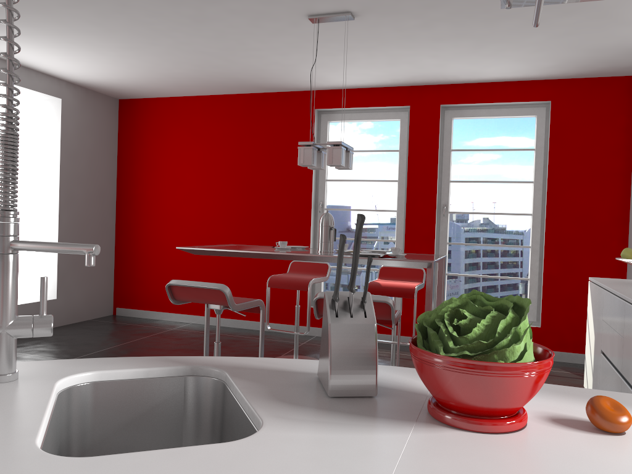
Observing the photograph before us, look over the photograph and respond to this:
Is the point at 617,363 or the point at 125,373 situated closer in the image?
the point at 125,373

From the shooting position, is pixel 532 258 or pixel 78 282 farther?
pixel 78 282

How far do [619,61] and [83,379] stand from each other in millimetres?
4795

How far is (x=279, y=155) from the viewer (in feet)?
19.4

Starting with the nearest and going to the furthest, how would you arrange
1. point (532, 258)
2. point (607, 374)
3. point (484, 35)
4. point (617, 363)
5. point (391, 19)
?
point (617, 363)
point (607, 374)
point (391, 19)
point (484, 35)
point (532, 258)

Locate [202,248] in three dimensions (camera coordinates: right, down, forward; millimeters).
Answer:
(-751, 75, 3610)

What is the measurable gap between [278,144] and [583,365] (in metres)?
3.69

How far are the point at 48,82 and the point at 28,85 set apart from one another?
0.85 ft

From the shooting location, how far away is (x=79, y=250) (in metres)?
0.94

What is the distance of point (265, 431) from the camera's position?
0.81 m

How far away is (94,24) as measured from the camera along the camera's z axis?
4036mm

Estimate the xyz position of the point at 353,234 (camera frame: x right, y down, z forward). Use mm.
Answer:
(402, -23, 5795)

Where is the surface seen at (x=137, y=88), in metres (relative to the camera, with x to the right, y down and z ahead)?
(-1.95, -1.63, 6.00)

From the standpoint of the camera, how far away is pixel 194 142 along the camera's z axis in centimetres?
625

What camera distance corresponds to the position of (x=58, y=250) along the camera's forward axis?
3.14ft

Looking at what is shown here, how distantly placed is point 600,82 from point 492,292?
2148 millimetres

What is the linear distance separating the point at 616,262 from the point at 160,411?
483cm

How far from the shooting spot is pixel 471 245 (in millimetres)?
5415

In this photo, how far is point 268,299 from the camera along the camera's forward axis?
181 inches

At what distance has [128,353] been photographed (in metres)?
4.78

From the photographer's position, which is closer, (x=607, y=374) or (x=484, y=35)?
(x=607, y=374)

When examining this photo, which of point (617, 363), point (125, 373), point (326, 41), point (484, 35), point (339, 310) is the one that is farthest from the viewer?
point (326, 41)

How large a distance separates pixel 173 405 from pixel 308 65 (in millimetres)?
4193
